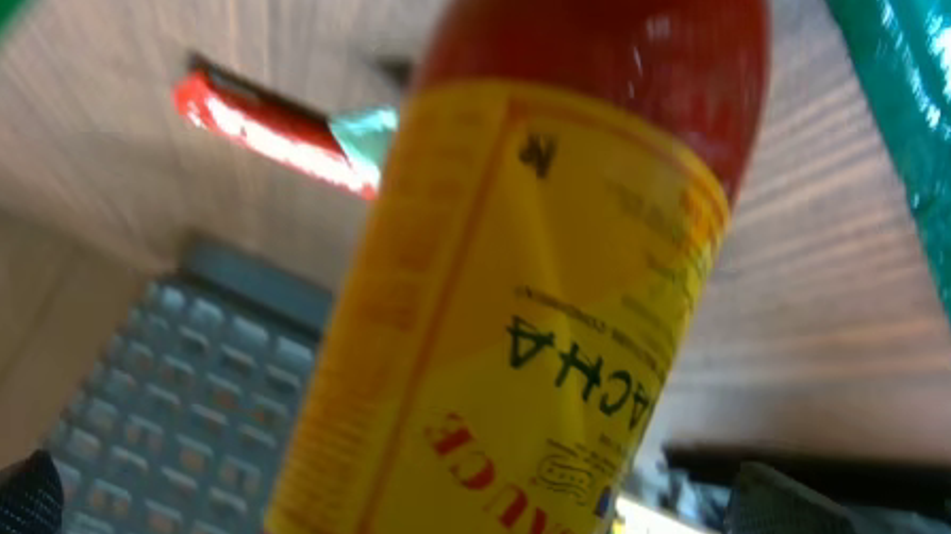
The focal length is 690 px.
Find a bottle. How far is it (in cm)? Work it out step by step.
Pixel: (566, 158)
Edges: (368, 222), (681, 331)
Span in the image = sqrt((681 - 368)^2 + (331 - 222)^2) = 331 px
Actual span ≈ 4.9 cm
Distance from the camera = focal length * actual span / span in the image = 690 * 4.9 / 331 = 10.2 cm
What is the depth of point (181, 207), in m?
0.463
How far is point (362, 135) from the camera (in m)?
0.205
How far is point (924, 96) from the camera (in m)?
0.119
